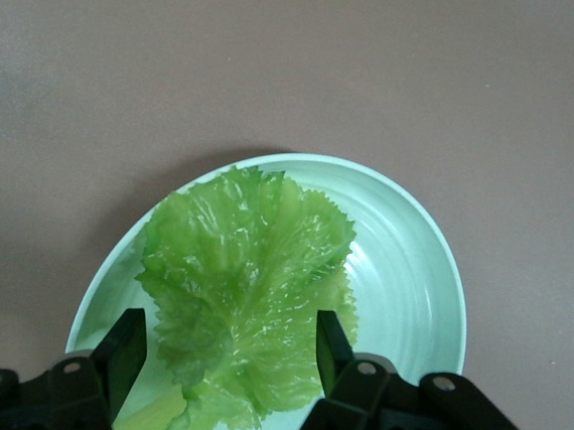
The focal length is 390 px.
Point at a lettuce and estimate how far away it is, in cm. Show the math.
Pixel: (246, 251)
Opposite edges: (154, 300), (352, 295)
Size in the image = √((352 − 154)² + (300 − 295)²) = 198 px
Physical size ≈ 8.0 cm
Depth = focal length × physical size ÷ size in the image = 390 × 8.0 ÷ 198 = 15.8 cm
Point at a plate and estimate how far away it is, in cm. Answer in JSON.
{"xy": [400, 263], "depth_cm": 20.4}
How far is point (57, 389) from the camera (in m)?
0.101
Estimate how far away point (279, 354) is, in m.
0.149
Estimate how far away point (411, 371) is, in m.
0.220
